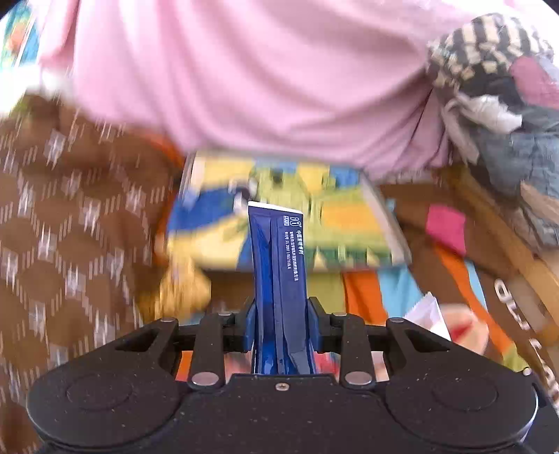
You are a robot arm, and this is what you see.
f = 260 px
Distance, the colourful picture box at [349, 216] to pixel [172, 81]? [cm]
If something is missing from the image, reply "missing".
Around 40.7 centimeters.

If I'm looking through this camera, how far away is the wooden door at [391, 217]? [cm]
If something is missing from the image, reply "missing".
missing

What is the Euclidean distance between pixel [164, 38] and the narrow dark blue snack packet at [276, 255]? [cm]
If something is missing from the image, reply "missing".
Around 44.2 centimeters.

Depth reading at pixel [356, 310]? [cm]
Around 35.4 centimeters.

